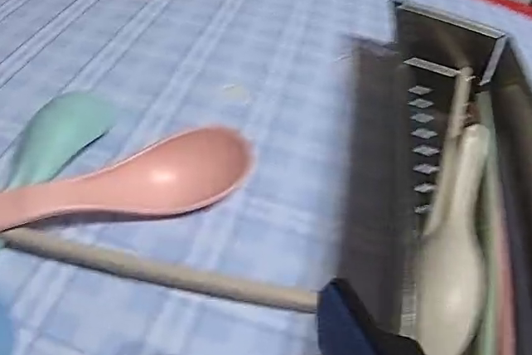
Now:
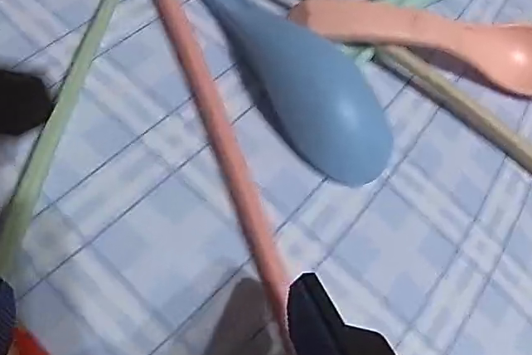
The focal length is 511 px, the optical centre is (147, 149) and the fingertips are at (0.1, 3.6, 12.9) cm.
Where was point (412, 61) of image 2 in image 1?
[35, 236]
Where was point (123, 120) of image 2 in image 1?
out of view
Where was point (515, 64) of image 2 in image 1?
[163, 185]
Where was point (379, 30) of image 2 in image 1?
out of view
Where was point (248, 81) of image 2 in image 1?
out of view
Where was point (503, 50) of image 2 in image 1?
[141, 179]
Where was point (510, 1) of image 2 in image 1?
[189, 102]
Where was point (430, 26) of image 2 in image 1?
[38, 199]
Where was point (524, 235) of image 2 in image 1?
out of view
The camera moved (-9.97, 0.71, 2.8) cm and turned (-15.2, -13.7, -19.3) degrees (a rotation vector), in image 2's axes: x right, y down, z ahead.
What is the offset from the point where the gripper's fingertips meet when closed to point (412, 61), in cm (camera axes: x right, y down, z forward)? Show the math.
Match in image 1: (35, 236)
Lens distortion: too large to triangulate
Depth by eye ≈ 17.8 cm
Right of the camera ≈ 10.3 cm
Down from the camera ≈ -3.4 cm
Offset = (right, down, depth) − fingertips = (10.3, -3.4, 17.8) − (0.1, 3.6, 12.9) = (10.2, -7.0, 4.9) cm
Between the fingers? no
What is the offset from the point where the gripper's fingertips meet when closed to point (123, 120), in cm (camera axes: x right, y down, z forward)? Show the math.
Match in image 1: out of view, so can't triangulate
Depth by eye ≈ 16.6 cm
Right of the camera = (x − centre x) × depth / focal length = (123 − 147) × 16.6 / 511 = -0.8 cm
Down from the camera = (y − centre y) × depth / focal length = (120 − 149) × 16.6 / 511 = -0.9 cm
Offset = (right, down, depth) − fingertips = (-0.8, -0.9, 16.6) − (0.1, 3.6, 12.9) = (-0.9, -4.5, 3.7) cm
Between the fingers? no
